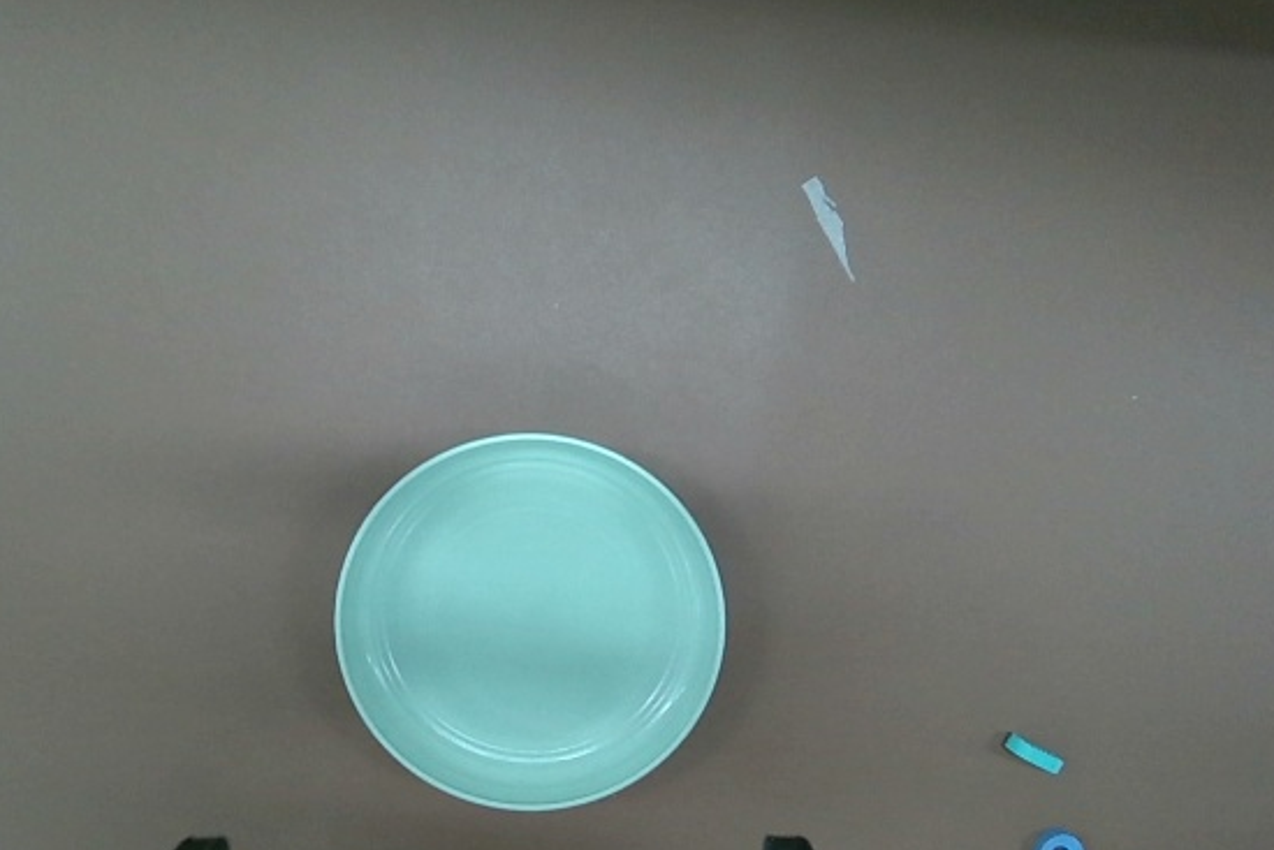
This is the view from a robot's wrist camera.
The width of the green plate is 20 cm.
Seen from the camera, the green plate lies at a depth of 48 cm.
